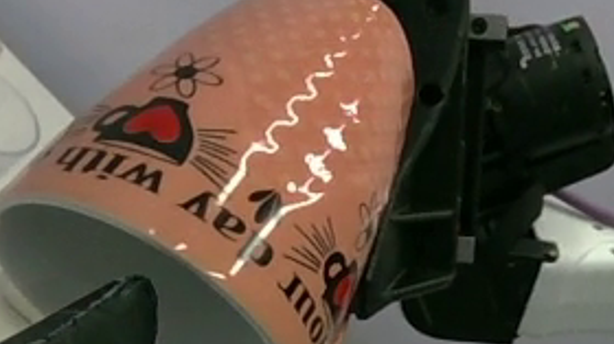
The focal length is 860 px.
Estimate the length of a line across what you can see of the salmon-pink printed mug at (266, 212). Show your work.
Real span ≈ 6.2 cm
Edges: (132, 78), (352, 298)
Span in the image = sqrt((352 - 132)^2 + (298 - 78)^2) = 311 px
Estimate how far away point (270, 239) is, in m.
0.151
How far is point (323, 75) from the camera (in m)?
0.176
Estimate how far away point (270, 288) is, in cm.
14.9
